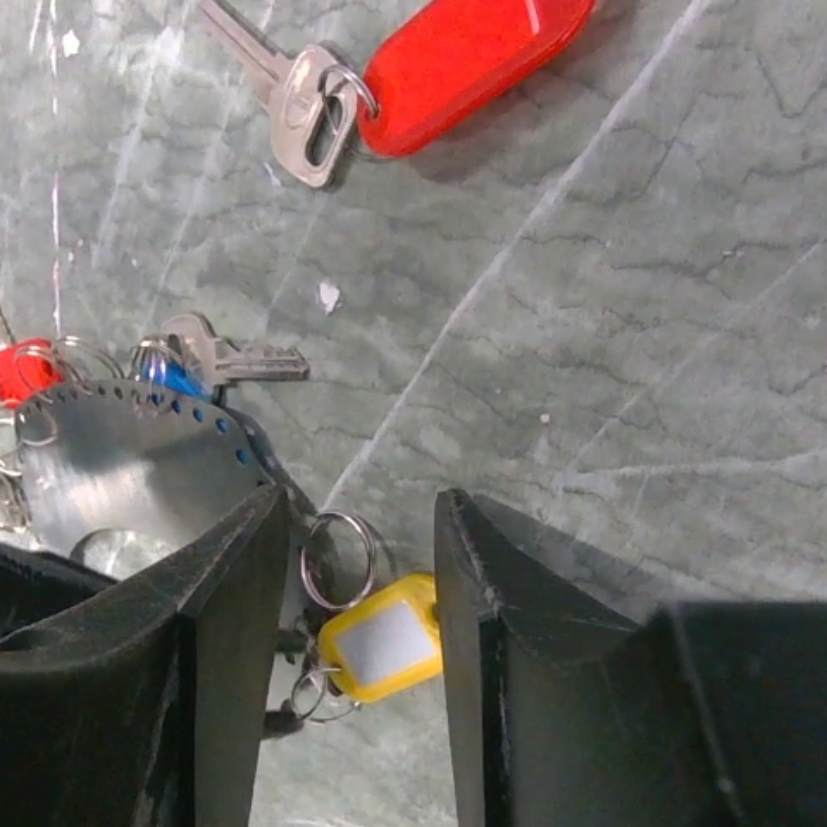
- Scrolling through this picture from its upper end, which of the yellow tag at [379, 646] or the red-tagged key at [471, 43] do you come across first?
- The red-tagged key.
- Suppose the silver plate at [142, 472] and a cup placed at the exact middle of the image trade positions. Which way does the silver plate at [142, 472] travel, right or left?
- Right.
